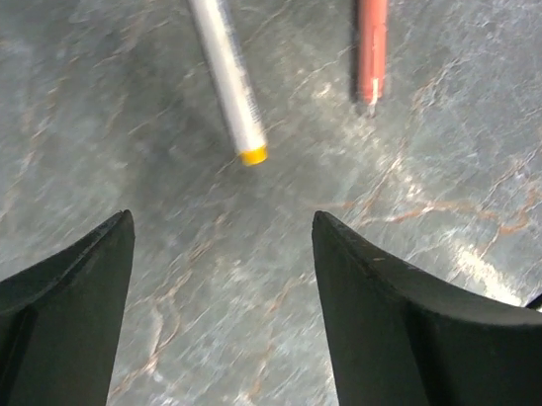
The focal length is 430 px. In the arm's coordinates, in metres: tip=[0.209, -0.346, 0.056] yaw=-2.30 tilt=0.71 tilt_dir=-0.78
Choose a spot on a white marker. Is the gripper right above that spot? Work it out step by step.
White marker: at (219, 40)
Spot straight below the gripper: (220, 194)
Offset right in the image ≈ 0.001 m
Offset up in the image ≈ 0.067 m
Image right, in the arm's axes = (cos(yaw), sin(yaw)) = (cos(-2.30), sin(-2.30)) = (-0.666, -0.746)
Image up, in the arm's axes = (-sin(yaw), cos(yaw)) = (0.746, -0.666)
Move = offset right · image right + offset up · image up = 0.001 · (-0.666, -0.746) + 0.067 · (0.746, -0.666) = (0.049, -0.045) m
New position = tip + move = (0.209, -0.346) + (0.049, -0.045) = (0.258, -0.391) m
Distance to move = √(0.049² + (-0.045)²) = 0.067 m
Lined up (within 0.02 m)? 0.067 ≥ 0.02, so no
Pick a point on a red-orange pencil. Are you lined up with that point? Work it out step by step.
Red-orange pencil: at (373, 16)
Spot straight below the gripper: (220, 194)
Offset right in the image ≈ 0.064 m
Offset up in the image ≈ 0.076 m
Image right, in the arm's axes = (cos(yaw), sin(yaw)) = (cos(-2.30), sin(-2.30)) = (-0.666, -0.746)
Image up, in the arm's axes = (-sin(yaw), cos(yaw)) = (0.746, -0.666)
Move = offset right · image right + offset up · image up = 0.064 · (-0.666, -0.746) + 0.076 · (0.746, -0.666) = (0.014, -0.098) m
New position = tip + move = (0.209, -0.346) + (0.014, -0.098) = (0.223, -0.444) m
Distance to move = √(0.014² + (-0.098)²) = 0.099 m
Lined up (within 0.02 m)? 0.099 ≥ 0.02, so no
